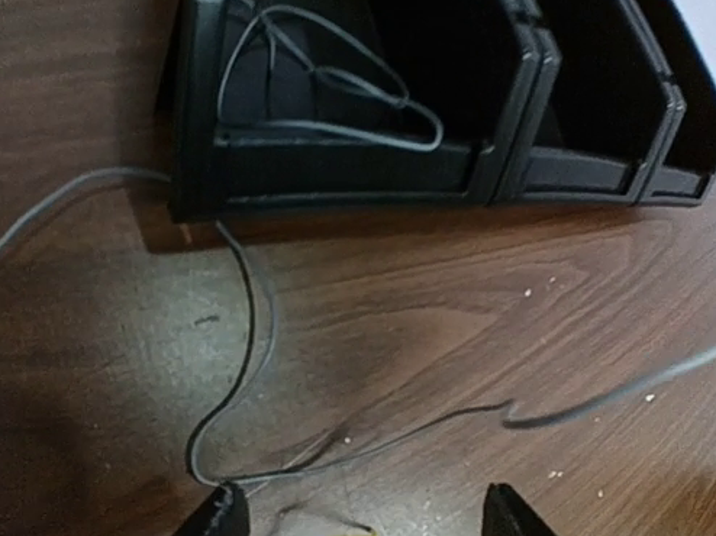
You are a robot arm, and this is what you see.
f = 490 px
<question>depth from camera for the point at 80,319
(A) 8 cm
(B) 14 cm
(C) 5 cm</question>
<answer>B</answer>
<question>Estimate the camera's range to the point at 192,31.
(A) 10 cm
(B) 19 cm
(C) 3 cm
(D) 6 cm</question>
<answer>A</answer>
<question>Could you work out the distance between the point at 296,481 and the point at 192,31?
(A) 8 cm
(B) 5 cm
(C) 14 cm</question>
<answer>C</answer>
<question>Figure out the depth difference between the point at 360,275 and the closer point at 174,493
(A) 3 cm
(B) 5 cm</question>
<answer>B</answer>
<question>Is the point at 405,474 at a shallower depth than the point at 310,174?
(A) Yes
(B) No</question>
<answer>B</answer>
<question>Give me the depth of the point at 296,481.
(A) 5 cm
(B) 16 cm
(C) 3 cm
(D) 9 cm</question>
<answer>B</answer>
